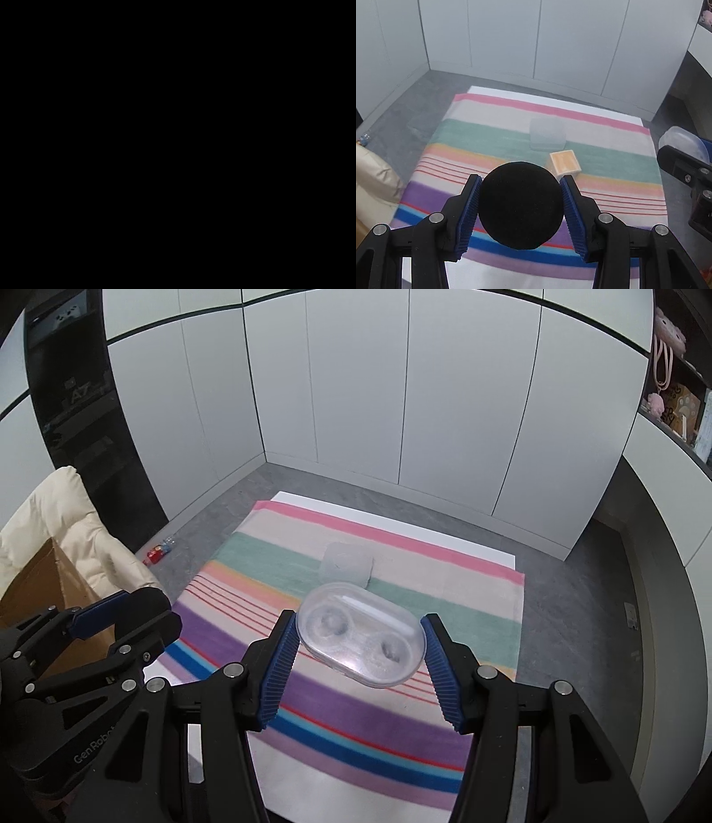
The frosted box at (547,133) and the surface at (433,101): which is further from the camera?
surface at (433,101)
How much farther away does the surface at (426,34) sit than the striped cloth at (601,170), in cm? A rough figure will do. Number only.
75
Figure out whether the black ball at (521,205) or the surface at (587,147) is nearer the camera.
black ball at (521,205)
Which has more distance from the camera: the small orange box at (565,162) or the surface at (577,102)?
surface at (577,102)
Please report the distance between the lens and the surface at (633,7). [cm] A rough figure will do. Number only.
76
